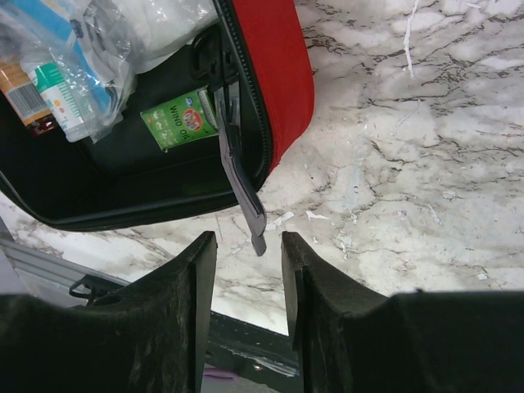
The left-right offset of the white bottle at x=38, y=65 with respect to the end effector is 14.8 centimeters left.
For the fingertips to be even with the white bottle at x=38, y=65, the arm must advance 13.4 centimeters.
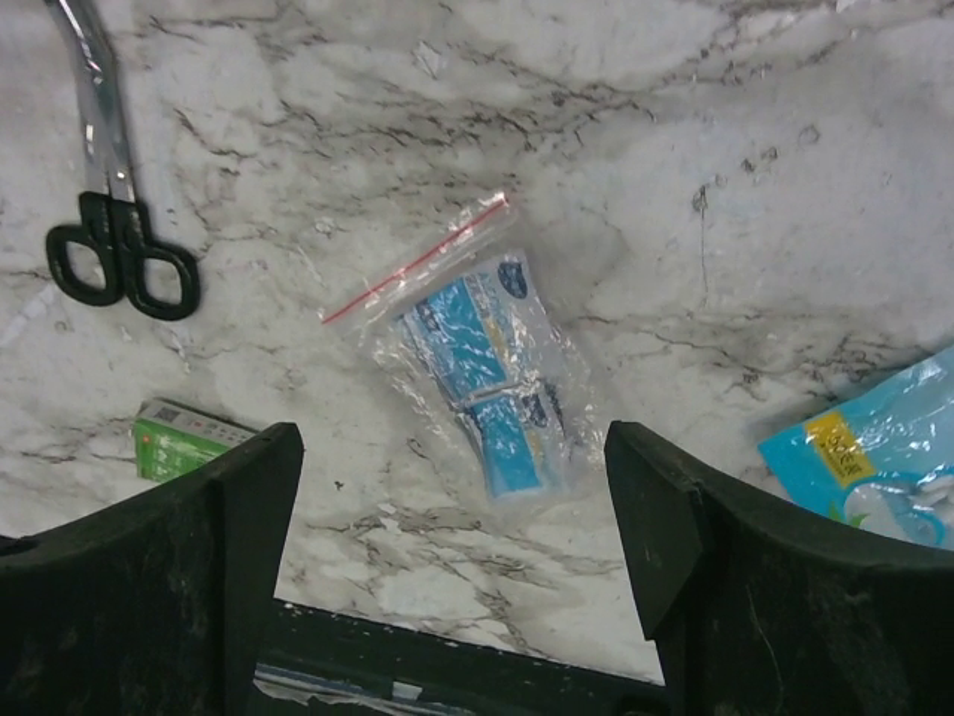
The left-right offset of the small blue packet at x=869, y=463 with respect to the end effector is 15.3 centimeters right.
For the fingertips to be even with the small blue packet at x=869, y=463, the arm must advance 2.5 centimeters.
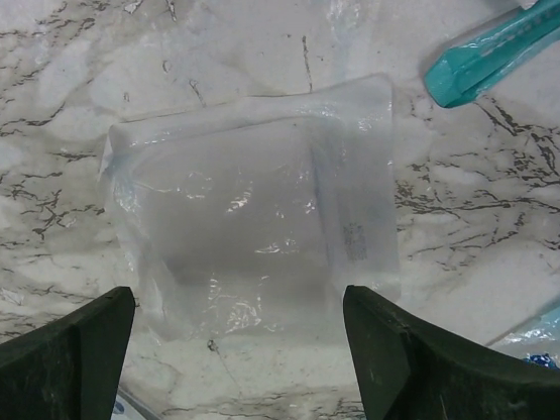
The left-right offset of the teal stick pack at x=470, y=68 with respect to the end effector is 7.6 centimeters right.
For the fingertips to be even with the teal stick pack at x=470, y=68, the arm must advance 4.1 centimeters.
